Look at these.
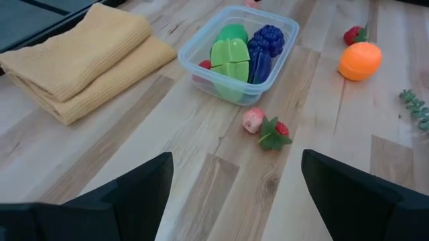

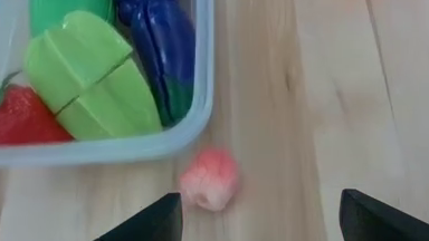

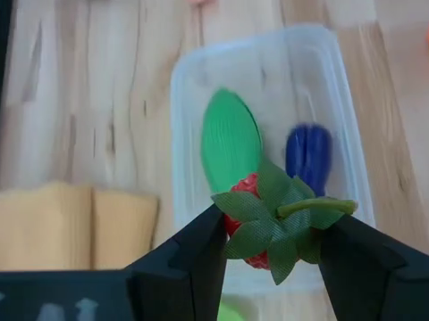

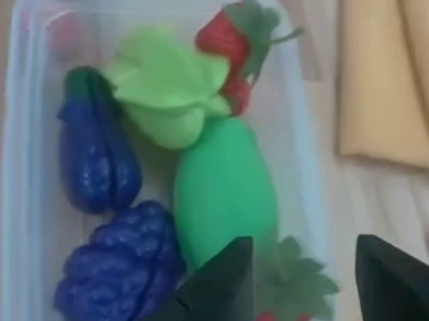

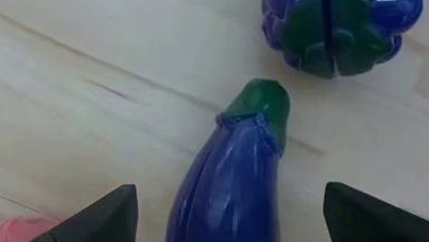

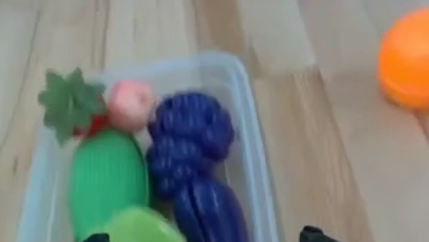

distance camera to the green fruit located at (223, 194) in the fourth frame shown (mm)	193
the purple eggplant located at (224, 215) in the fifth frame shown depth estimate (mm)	102
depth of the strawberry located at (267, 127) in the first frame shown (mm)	236
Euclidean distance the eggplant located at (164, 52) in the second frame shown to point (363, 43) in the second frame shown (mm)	117
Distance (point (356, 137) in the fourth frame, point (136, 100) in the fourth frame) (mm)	128
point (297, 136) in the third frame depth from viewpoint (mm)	198
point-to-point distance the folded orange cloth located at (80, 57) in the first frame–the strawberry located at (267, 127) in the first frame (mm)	261
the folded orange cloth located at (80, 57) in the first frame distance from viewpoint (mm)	290
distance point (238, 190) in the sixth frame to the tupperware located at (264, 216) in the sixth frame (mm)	73
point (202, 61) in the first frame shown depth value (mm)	295
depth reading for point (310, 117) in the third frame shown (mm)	233
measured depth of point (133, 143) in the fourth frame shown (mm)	228
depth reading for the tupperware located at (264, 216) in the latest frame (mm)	195
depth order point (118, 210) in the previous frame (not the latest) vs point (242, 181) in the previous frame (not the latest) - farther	point (242, 181) in the previous frame (not the latest)
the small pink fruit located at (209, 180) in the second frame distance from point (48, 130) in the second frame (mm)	79
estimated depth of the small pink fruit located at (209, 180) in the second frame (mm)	168
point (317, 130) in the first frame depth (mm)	270
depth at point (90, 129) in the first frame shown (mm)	258
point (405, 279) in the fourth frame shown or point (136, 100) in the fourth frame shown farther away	point (136, 100) in the fourth frame shown
